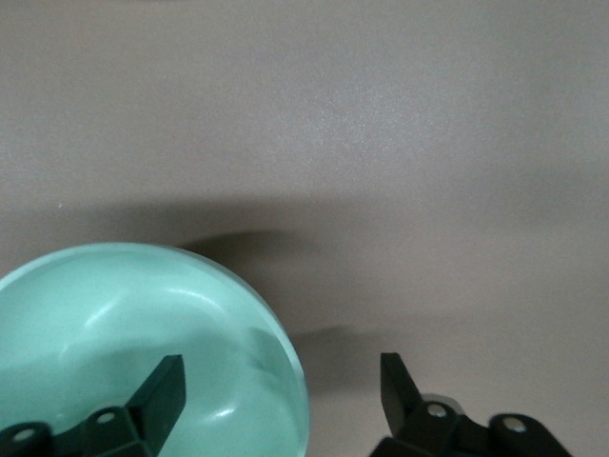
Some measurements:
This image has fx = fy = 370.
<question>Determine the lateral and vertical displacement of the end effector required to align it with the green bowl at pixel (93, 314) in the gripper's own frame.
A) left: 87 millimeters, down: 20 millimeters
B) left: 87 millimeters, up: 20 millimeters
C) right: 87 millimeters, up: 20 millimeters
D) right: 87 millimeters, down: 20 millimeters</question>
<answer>B</answer>
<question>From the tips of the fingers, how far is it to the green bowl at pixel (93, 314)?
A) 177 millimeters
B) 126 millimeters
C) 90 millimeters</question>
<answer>C</answer>
